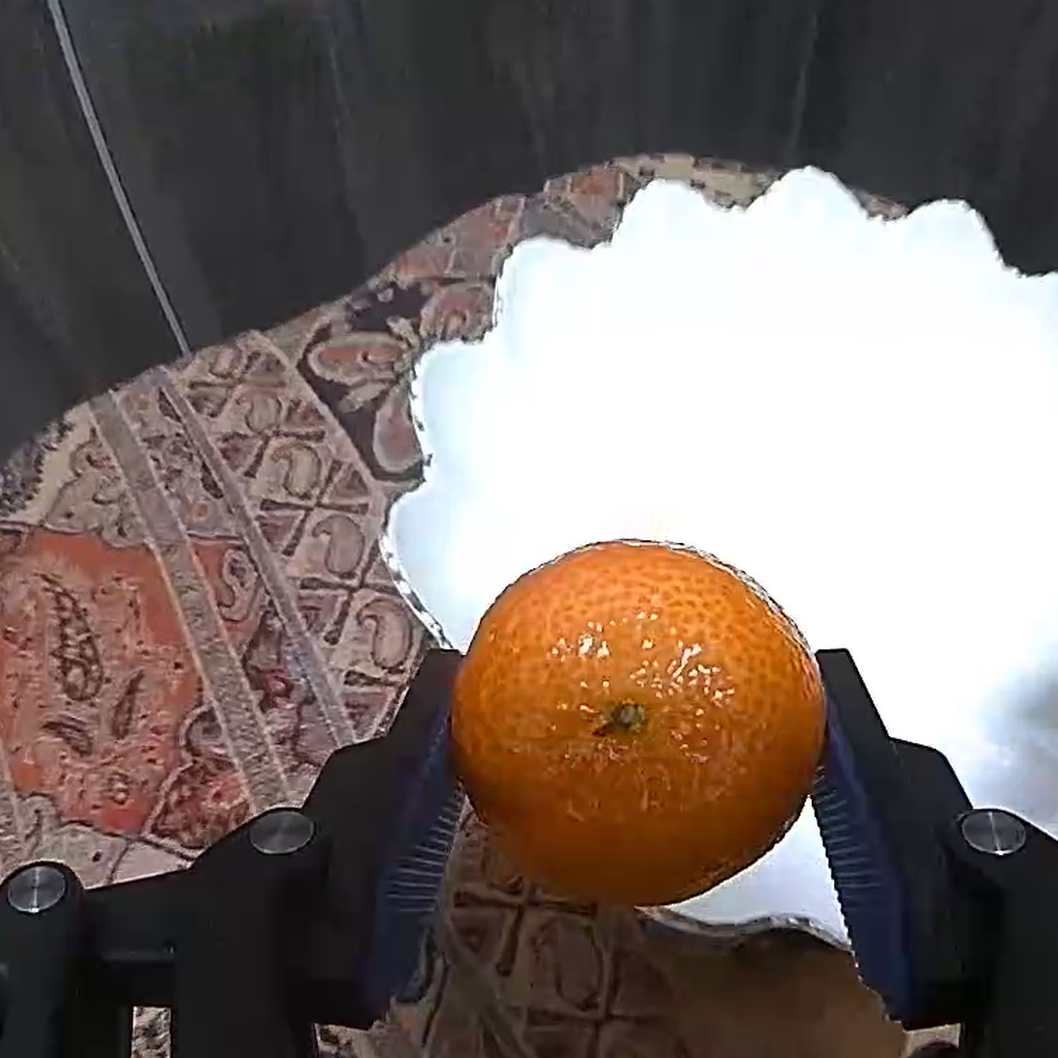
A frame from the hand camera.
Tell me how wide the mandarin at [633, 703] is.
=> The mandarin at [633, 703] measures 4.3 cm across.
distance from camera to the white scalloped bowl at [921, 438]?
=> From the viewpoint of this photo, the white scalloped bowl at [921, 438] is 33.4 cm away.
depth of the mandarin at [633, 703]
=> Seen from the camera, the mandarin at [633, 703] lies at a depth of 9.0 cm.
